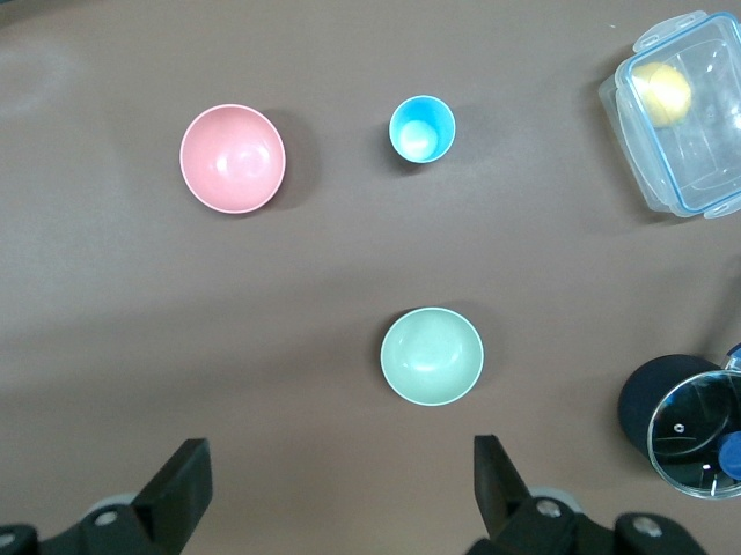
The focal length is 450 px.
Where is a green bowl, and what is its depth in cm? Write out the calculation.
Location: (433, 347)
Endpoints: (381, 356), (483, 356)
Span in pixels = 483 − 381 = 102 px
True span ≈ 14.1 cm
Depth = focal length × true span / span in pixels = 450 × 14.1 / 102 = 62.2 cm
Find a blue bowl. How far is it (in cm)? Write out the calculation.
Location: (423, 124)
Endpoints: (389, 129), (455, 129)
Span in pixels = 455 − 389 = 66 px
True span ≈ 8.2 cm
Depth = focal length × true span / span in pixels = 450 × 8.2 / 66 = 55.9 cm
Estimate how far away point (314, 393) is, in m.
0.659
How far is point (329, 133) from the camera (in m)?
0.603
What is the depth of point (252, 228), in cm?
62.6
